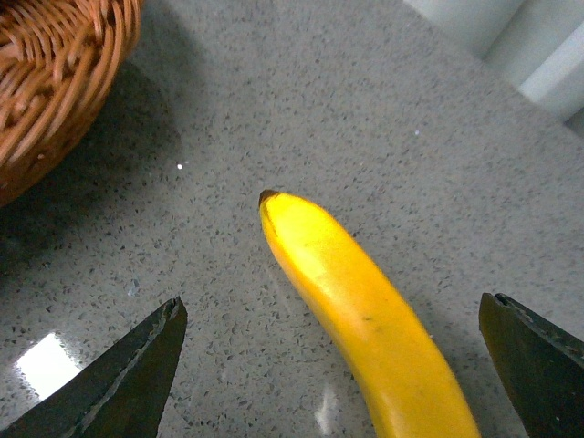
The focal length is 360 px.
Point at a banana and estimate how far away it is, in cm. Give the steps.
Pixel: (355, 311)
Edges: (332, 337), (402, 297)
Apparent span = √((402 - 332)² + (337 - 297)²) = 81 px
Actual span ≈ 3.3 cm
Depth = focal length × actual span / apparent span = 360 × 3.3 / 81 = 14.7 cm
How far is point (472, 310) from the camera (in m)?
0.192
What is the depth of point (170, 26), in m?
0.247
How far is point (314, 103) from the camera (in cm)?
23.6
